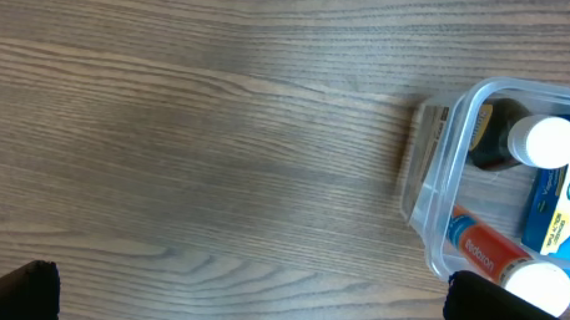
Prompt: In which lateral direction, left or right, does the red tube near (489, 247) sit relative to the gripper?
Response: right

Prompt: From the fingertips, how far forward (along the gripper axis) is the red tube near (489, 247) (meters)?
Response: 0.121 m

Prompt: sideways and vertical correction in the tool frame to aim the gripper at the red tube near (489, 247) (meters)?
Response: 0.146 m right / 0.093 m down

